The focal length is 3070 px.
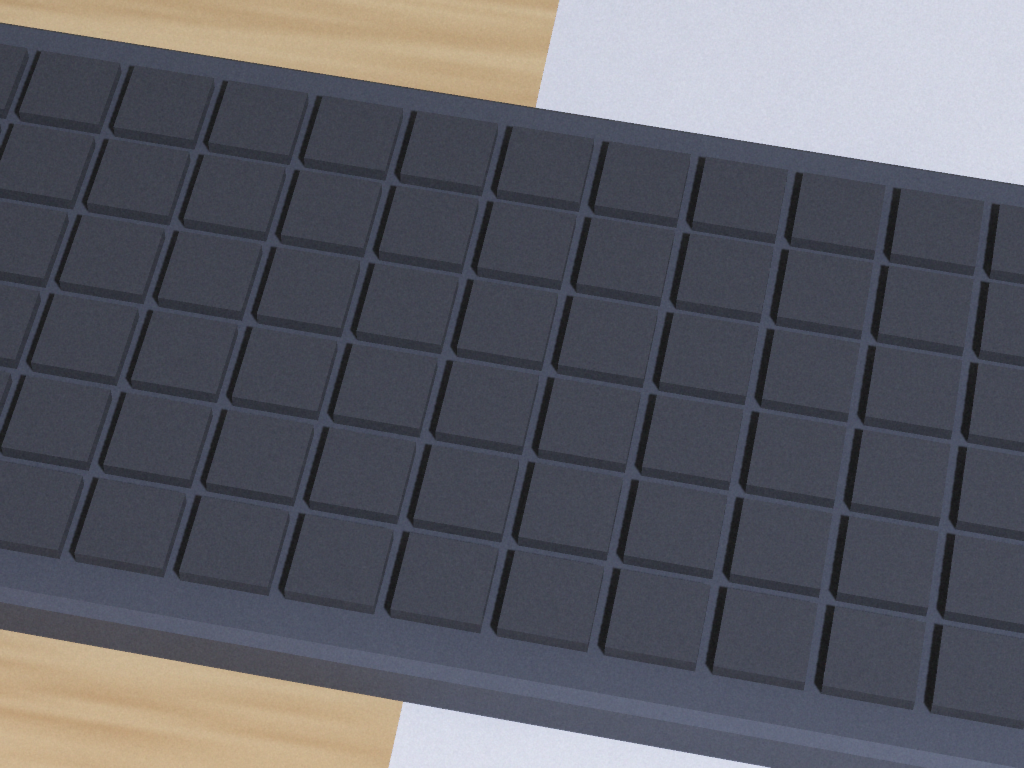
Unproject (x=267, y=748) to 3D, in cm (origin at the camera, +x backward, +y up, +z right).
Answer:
(-53.8, -6.4, -4.3)

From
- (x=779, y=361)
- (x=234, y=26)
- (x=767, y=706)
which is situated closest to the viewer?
(x=767, y=706)

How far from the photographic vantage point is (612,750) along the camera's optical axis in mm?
539

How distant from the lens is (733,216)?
23.03 inches

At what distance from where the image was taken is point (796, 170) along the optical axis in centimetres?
59.5

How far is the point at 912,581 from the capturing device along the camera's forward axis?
21.23 inches

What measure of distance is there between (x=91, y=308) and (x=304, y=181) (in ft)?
0.16

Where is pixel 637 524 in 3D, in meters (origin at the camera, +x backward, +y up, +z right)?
(-0.545, -0.025, 0.022)

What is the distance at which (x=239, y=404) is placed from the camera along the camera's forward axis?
1.843ft

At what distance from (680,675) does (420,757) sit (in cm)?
4.8

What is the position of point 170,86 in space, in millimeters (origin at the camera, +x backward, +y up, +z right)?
(-602, 58, -67)

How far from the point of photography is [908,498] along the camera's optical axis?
1.802 feet

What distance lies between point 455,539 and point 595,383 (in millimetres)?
42

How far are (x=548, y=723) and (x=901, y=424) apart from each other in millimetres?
86

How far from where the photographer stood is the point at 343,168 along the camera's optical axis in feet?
1.94

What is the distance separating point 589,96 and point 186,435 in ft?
0.40

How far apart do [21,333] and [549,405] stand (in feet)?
0.32

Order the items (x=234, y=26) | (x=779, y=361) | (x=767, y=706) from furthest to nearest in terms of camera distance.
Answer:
(x=234, y=26), (x=779, y=361), (x=767, y=706)

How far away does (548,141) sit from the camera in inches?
23.42

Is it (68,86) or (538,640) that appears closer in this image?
(538,640)

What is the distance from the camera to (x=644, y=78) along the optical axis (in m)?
0.63

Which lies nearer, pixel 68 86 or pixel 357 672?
pixel 357 672
